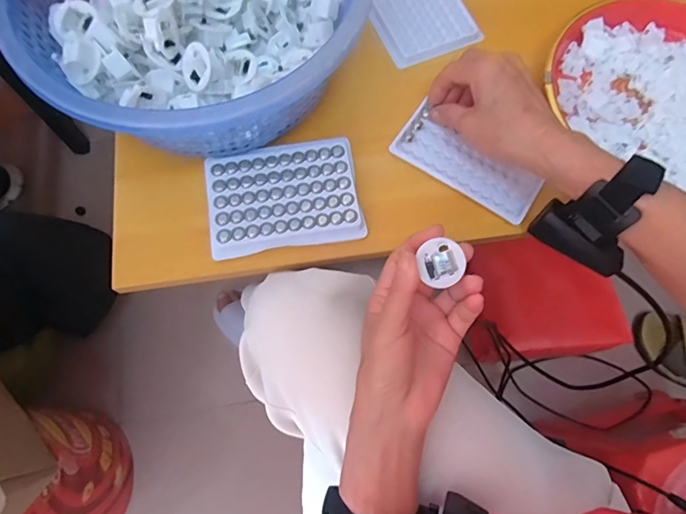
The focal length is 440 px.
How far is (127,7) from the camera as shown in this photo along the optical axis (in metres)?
0.326

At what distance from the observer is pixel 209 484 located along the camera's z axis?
846 mm

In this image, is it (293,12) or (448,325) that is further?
(293,12)

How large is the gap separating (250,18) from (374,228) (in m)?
0.207

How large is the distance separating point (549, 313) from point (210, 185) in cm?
65.2

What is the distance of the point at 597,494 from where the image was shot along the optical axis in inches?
14.22

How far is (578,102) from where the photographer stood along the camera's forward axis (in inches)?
16.09

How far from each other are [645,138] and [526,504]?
1.067ft

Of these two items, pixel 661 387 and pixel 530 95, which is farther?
pixel 661 387

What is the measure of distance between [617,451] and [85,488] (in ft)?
2.343

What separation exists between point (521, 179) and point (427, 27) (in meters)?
0.178

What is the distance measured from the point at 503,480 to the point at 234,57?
389 millimetres

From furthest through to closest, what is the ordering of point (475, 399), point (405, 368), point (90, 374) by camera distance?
1. point (90, 374)
2. point (475, 399)
3. point (405, 368)

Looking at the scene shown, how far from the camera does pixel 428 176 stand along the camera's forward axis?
1.260 feet

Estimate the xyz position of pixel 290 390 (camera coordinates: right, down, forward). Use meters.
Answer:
(-0.039, 0.100, 0.331)

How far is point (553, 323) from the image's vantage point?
78.5 centimetres

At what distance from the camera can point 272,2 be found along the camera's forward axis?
0.374m

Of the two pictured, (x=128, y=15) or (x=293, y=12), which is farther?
(x=293, y=12)

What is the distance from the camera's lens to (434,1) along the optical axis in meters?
0.442

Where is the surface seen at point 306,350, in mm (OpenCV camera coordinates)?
(-27, 69, 326)

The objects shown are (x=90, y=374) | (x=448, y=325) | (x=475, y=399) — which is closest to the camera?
(x=448, y=325)

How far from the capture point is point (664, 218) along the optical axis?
0.276 metres

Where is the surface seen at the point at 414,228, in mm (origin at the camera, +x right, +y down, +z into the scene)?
(62, -24, 382)
